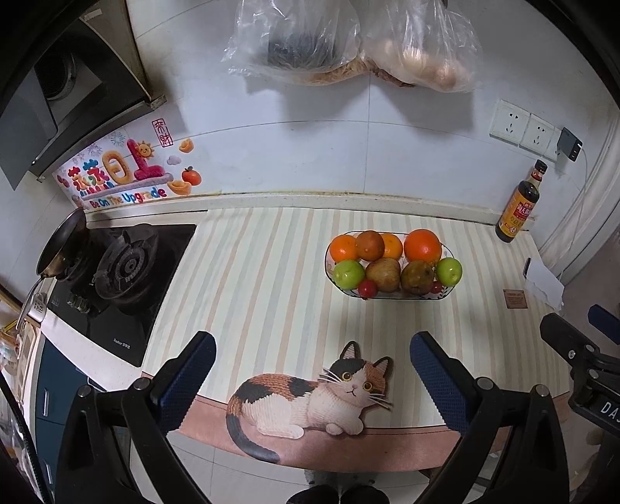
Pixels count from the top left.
i need the depth for the spot at x=257, y=303
a) 229 mm
b) 1753 mm
c) 890 mm
d) 451 mm
=> d
the spot at x=328, y=416 or the spot at x=254, y=308 nearer to camera
a) the spot at x=328, y=416
b) the spot at x=254, y=308
=> a
What distance is the spot at x=385, y=267 from the camera at?
a) 189 mm
b) 394 mm
=> b
